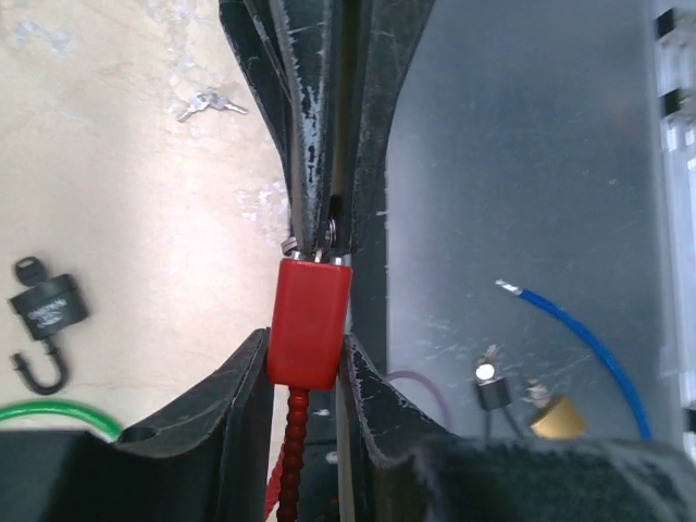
Pixel (550, 202) has a depth from the camera of 591mm.
Relative to the camera, pixel (91, 44) is deeper than pixel (230, 36) by 363mm.
Between pixel (162, 32) and pixel (618, 143), the distance is 582mm.
The real-world distance between pixel (84, 251) and pixel (230, 36) is approximately 418mm.
From the viewpoint of this photo, pixel (84, 251) is 469mm away.
Relative to the camera, pixel (23, 248) sits at a depth of 456mm.
Comparing pixel (162, 32) and pixel (618, 143), the smaller distance from the camera belongs to pixel (162, 32).
Pixel (23, 248) and pixel (91, 44) are 231mm apart.
